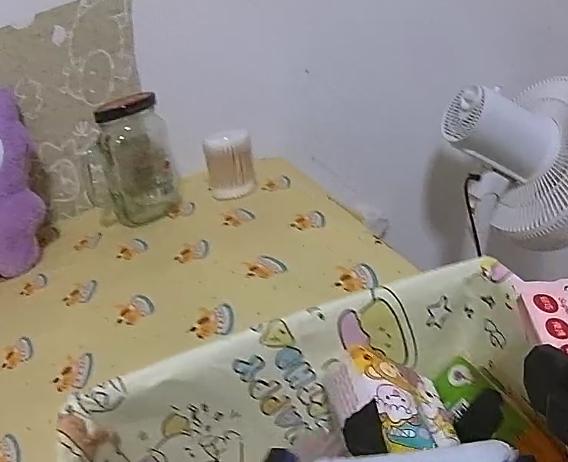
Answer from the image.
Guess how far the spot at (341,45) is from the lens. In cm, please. I'd estimate 64.5 cm.
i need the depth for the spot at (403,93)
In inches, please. 27.9 in from the camera.
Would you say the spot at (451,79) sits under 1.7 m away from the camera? yes
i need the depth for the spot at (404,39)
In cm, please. Roughly 67.0 cm.
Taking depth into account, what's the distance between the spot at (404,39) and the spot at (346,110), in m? 0.145 m
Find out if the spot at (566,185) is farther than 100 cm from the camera no
